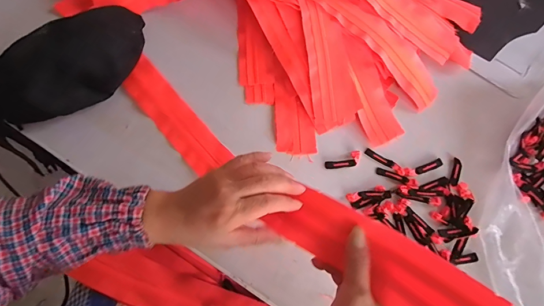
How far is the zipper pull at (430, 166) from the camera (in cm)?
49.5
